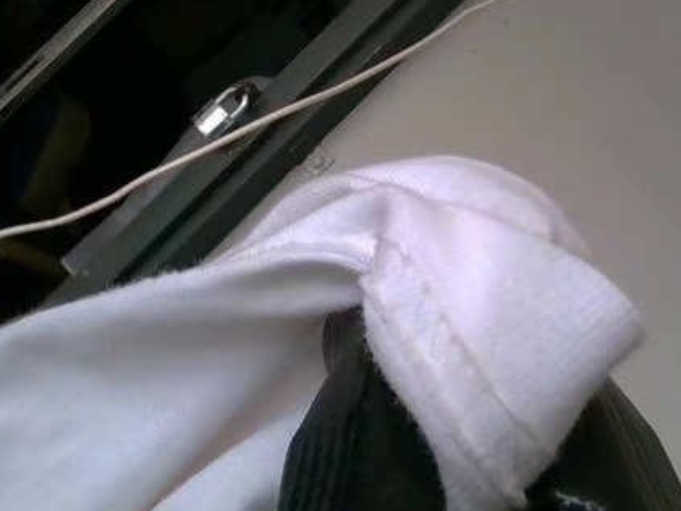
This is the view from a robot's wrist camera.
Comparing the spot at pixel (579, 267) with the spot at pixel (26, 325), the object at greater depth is the spot at pixel (26, 325).
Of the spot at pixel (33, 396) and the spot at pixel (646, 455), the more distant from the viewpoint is the spot at pixel (33, 396).
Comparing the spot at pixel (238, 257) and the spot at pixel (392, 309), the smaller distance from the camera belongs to the spot at pixel (392, 309).
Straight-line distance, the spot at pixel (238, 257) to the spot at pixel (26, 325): 1.4 inches.
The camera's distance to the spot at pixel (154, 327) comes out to 3.7 inches.
